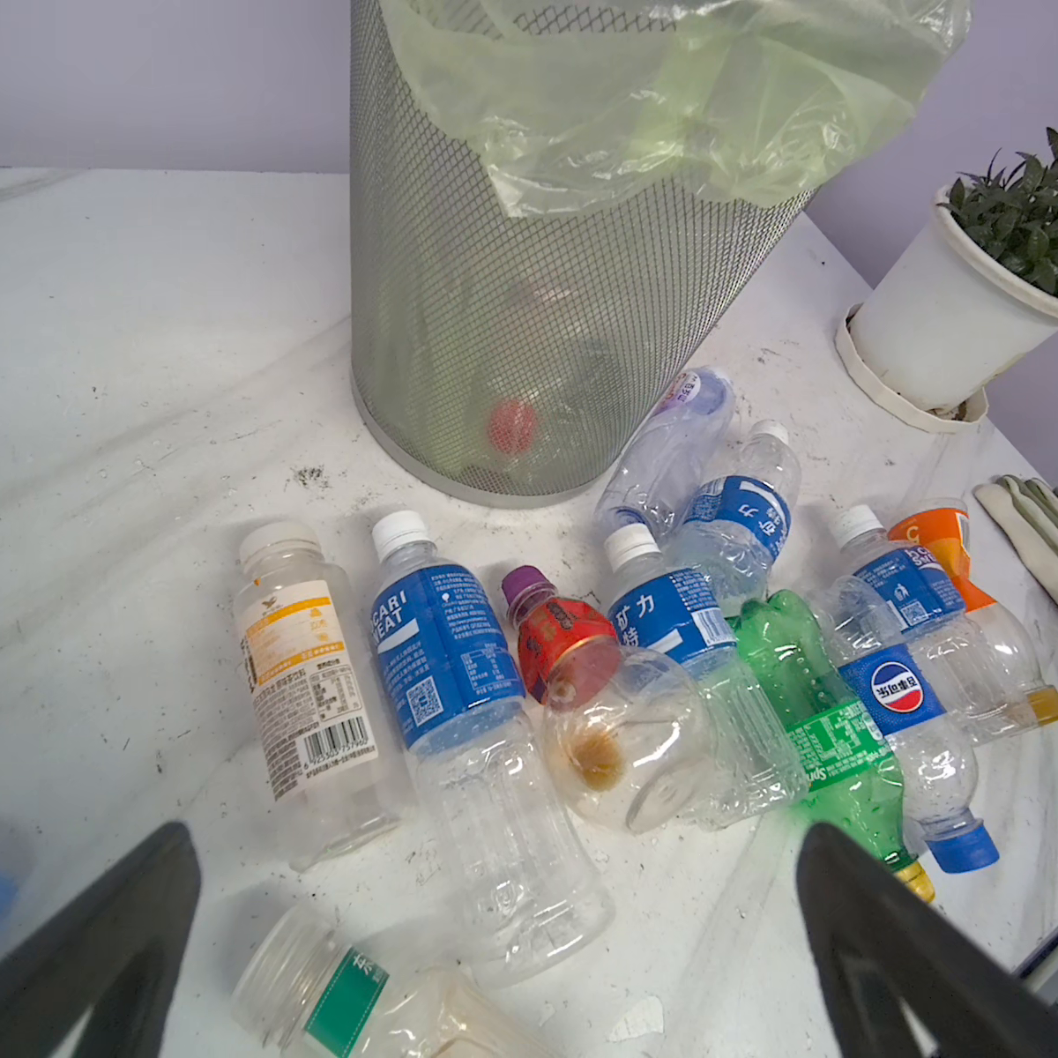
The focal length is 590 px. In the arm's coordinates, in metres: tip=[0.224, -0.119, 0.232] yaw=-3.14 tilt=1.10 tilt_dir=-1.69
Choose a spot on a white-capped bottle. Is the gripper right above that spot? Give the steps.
White-capped bottle: pixel (339, 780)
Going straight down, the gripper lands at: (376, 933)
Gap right in the image ≈ -0.026 m
Gap up in the image ≈ 0.047 m
Image right, in the arm's axes = (cos(yaw), sin(yaw)) = (cos(-3.14), sin(-3.14)) = (-1.000, -0.002)
Image up, in the arm's axes = (-sin(yaw), cos(yaw)) = (0.002, -1.000)
Move = gap right × image right + gap up × image up = -0.026 × (-1.000, -0.002) + 0.047 × (0.002, -1.000) = (0.026, -0.047) m
Goal = tip + move = (0.224, -0.119) + (0.026, -0.047) = (0.250, -0.166) m
Length of the move = √(0.026² + (-0.047)²) = 0.054 m
Lined up (within 0.02 m)? 0.054 ≥ 0.02, so no
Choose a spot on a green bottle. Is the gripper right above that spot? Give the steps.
Green bottle: pixel (850, 762)
Going straight down, the gripper lands at: (376, 933)
Gap right in the image ≈ 0.230 m
Gap up in the image ≈ 0.068 m
Image right, in the arm's axes = (cos(yaw), sin(yaw)) = (cos(-3.14), sin(-3.14)) = (-1.000, -0.002)
Image up, in the arm's axes = (-sin(yaw), cos(yaw)) = (0.002, -1.000)
Move = gap right × image right + gap up × image up = 0.230 × (-1.000, -0.002) + 0.068 × (0.002, -1.000) = (-0.230, -0.068) m
Goal = tip + move = (0.224, -0.119) + (-0.230, -0.068) = (-0.006, -0.187) m
Length of the move = √((-0.230)² + (-0.068)²) = 0.240 m
Lined up (within 0.02 m)? 0.240 ≥ 0.02, so no
